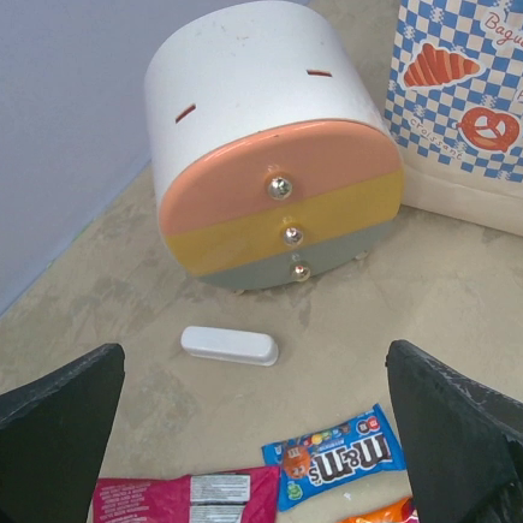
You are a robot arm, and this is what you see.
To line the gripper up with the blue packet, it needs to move 5.1 cm right.
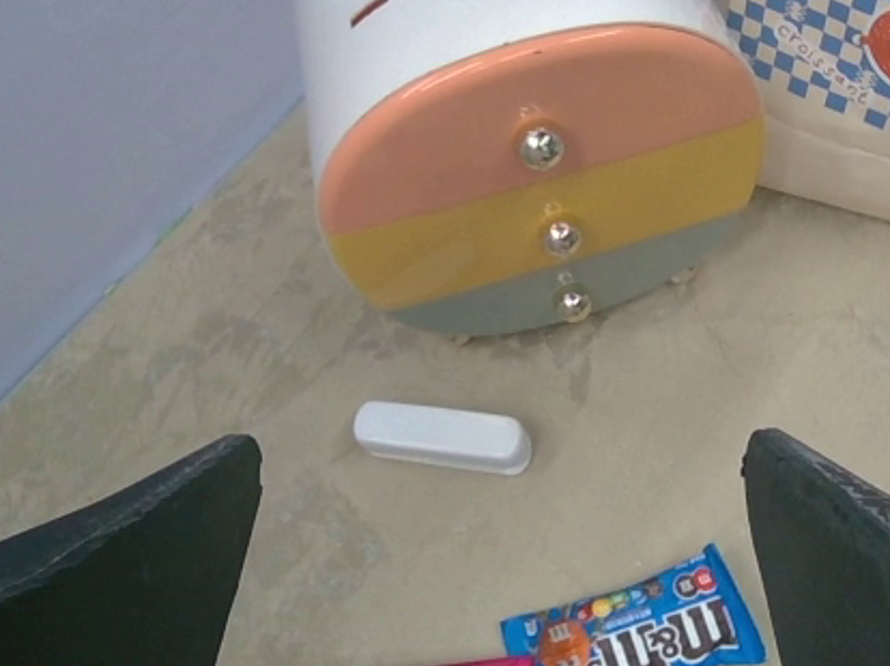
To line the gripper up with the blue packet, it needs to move 4.0 cm right.
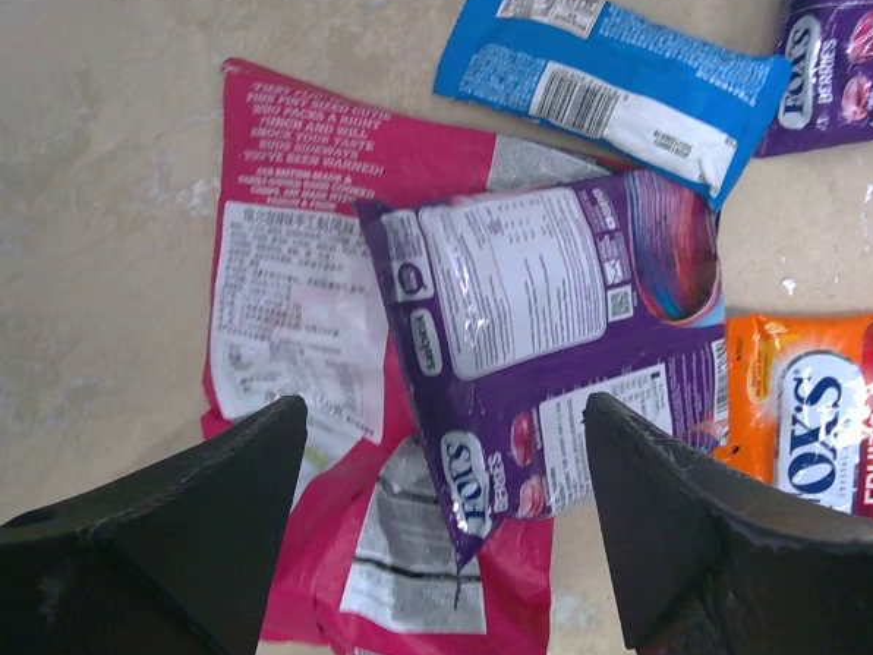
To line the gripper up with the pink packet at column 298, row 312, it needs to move 5.9 cm left.
